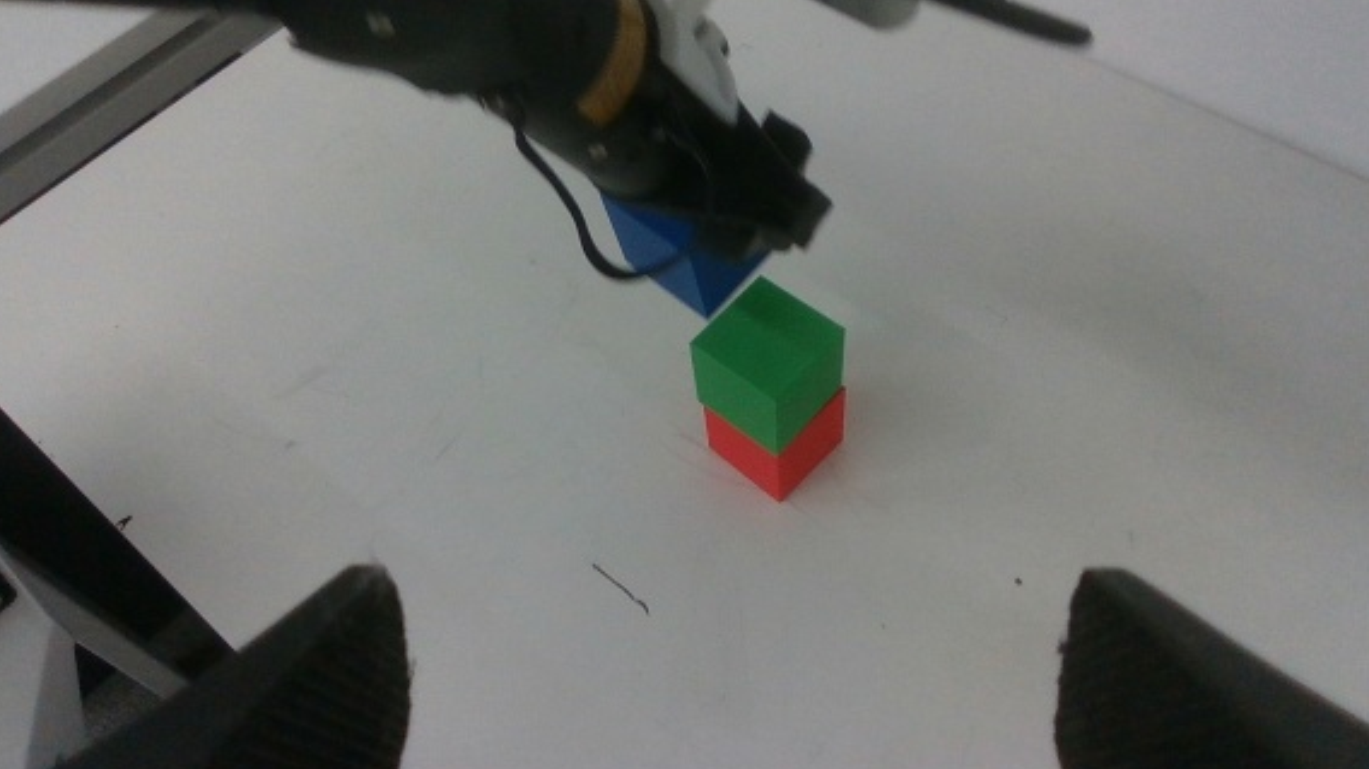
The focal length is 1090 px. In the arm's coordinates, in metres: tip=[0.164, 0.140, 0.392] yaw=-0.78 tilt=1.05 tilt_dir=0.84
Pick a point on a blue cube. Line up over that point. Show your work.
Blue cube: at (683, 256)
Where the gripper would land: below the image
Offset right in the image ≈ -0.019 m
Offset up in the image ≈ 0.239 m
Image right, in the arm's axes = (cos(yaw), sin(yaw)) = (cos(-0.78), sin(-0.78)) = (0.711, -0.703)
Image up, in the arm's axes = (-sin(yaw), cos(yaw)) = (0.703, 0.711)
Move = offset right × image right + offset up × image up = -0.019 × (0.711, -0.703) + 0.239 × (0.703, 0.711) = (0.155, 0.183) m
Goal = tip + move = (0.164, 0.140) + (0.155, 0.183) = (0.319, 0.323) m
Distance to move = √(0.155² + 0.183²) = 0.240 m
Lined up before the move (within 0.02 m)? 0.240 ≥ 0.02, so no
